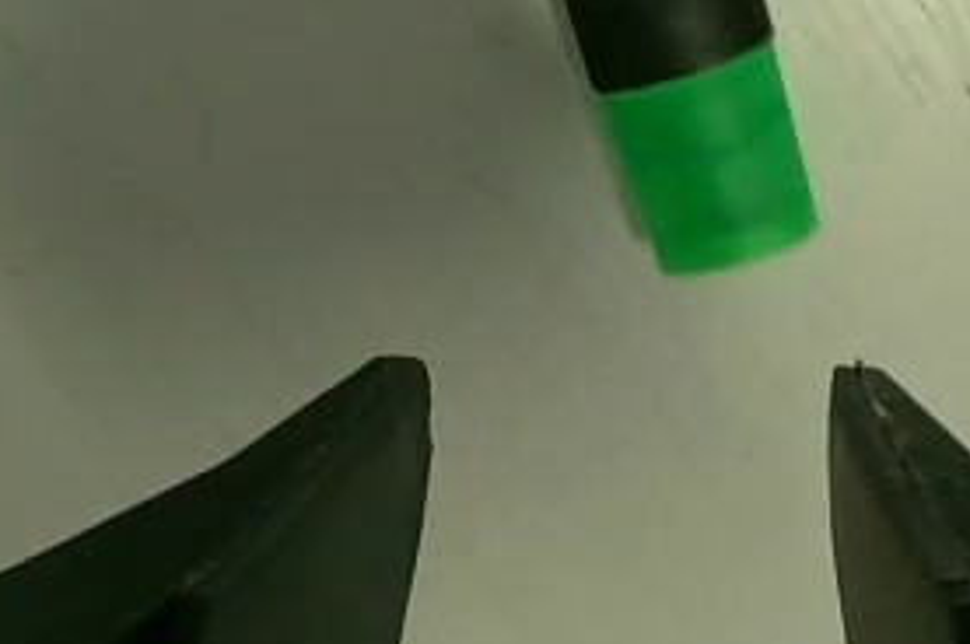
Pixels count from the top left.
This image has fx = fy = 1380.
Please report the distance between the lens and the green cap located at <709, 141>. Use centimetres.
Roughly 19.9 centimetres.
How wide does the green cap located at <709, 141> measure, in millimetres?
My estimate is 26 millimetres.
